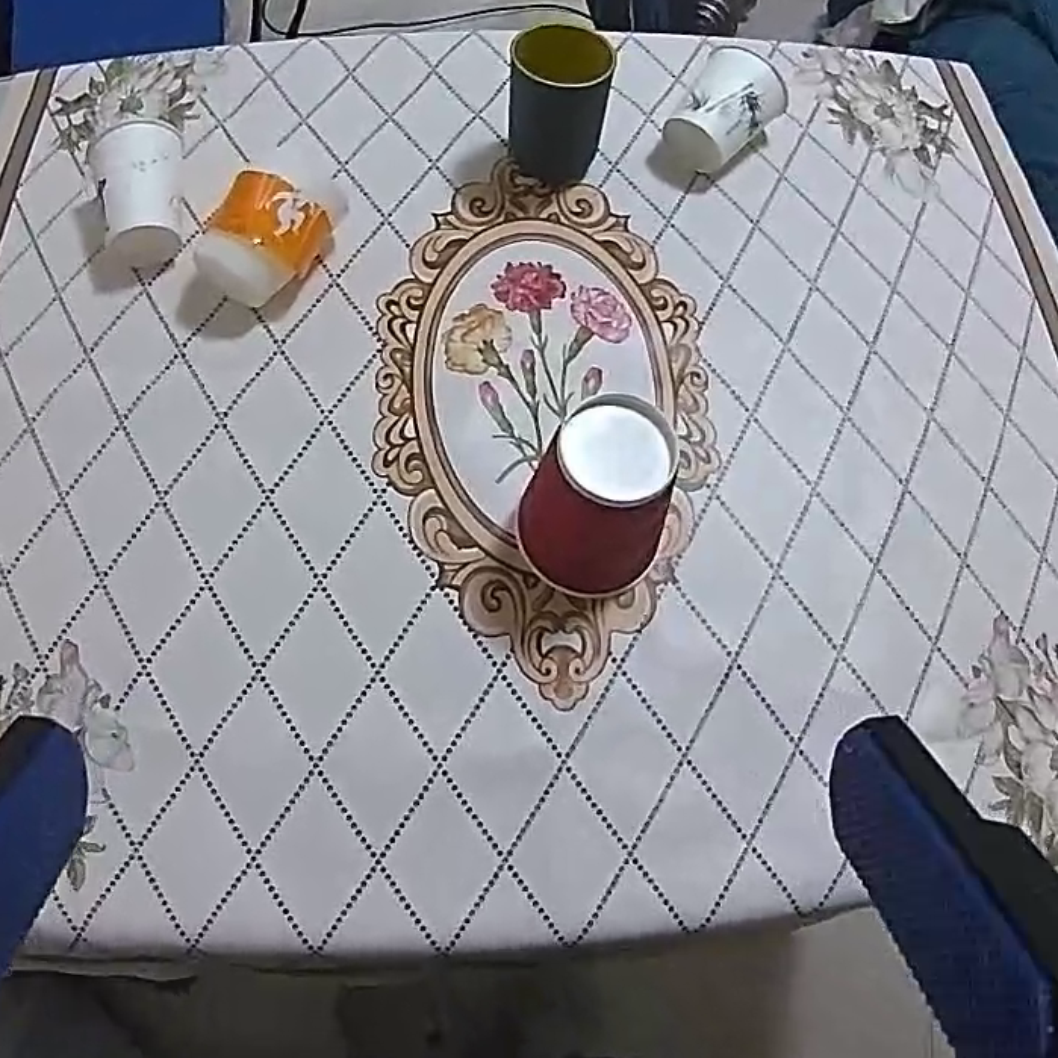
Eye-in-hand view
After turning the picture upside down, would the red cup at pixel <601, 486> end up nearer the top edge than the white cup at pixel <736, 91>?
yes

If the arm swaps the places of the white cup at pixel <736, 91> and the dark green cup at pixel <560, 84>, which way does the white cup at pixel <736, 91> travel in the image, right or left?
left

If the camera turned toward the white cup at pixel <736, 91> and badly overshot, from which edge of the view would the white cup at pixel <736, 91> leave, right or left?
left

